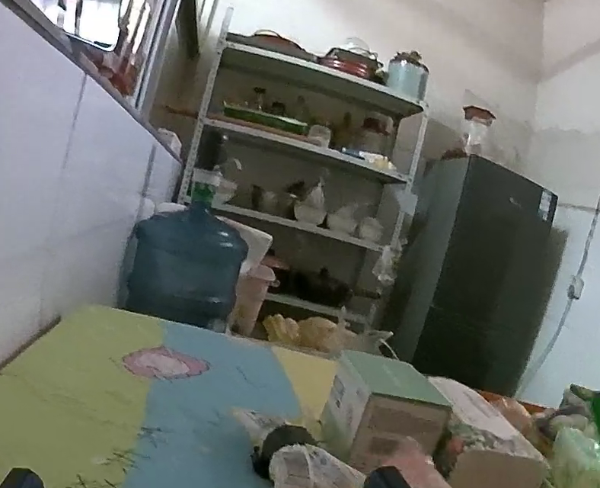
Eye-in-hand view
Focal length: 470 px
Kindly provide the distance between the spot at <482, 228> and the spot at <351, 75>. In meters, please. Reply in plain English. -> It comes to 0.91 m.
If you measured from the camera, how much farther would the spot at <451, 431> be than the spot at <119, 483>? In meters, please. Reply in plain English. -> 0.08 m more distance.
Depth of the spot at <343, 171> from the viewer? In meters, please. Reply in plain English. -> Estimated at 2.39 m.
